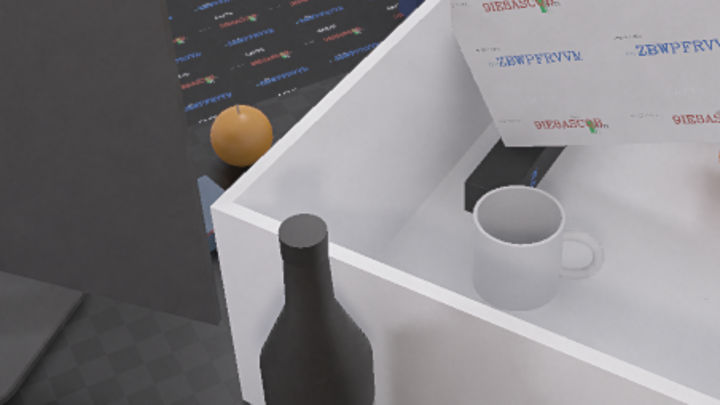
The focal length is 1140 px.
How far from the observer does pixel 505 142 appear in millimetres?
1145

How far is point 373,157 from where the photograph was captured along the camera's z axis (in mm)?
1015

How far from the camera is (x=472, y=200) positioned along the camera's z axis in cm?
112.3

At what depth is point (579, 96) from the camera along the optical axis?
1056mm

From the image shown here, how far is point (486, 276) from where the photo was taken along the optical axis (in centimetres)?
102.5

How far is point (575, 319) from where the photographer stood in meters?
1.025

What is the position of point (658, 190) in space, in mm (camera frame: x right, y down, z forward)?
(298, -12, 1148)

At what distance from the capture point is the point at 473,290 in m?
1.056

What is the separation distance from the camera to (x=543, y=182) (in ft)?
3.823

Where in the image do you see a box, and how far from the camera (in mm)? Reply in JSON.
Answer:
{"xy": [637, 40], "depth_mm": 980}

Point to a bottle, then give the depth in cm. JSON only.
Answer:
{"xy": [320, 401], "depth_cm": 73.6}
